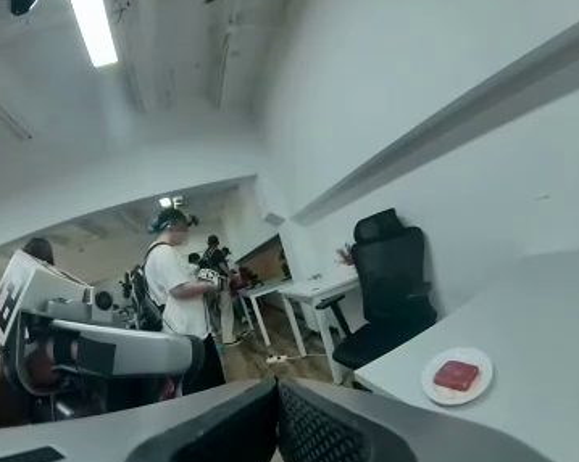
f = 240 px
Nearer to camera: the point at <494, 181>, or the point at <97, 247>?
point at <494, 181>
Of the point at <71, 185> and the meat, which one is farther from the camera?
point at <71, 185>
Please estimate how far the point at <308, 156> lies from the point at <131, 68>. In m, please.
1.84
